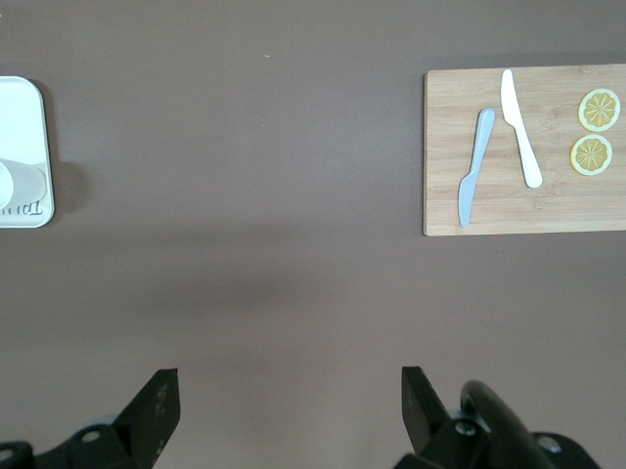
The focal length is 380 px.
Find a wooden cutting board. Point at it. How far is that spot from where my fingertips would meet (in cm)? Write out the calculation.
Where the fingertips would meet: at (290, 373), depth ≈ 16.4 cm
Wooden cutting board: at (548, 210), depth ≈ 57.0 cm
Ahead = object depth − fingertip depth = 57.0 − 16.4 = 40.6 cm
Right of the fingertips ≈ 36.4 cm
Down from the fingertips ≈ -9.8 cm
Total distance = √(ahead² + right² + down²) = √(40.6² + 36.4² + (-9.8)²) = 55.4 cm
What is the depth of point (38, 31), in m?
0.545
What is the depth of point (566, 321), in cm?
60.1
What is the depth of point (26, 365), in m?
0.617
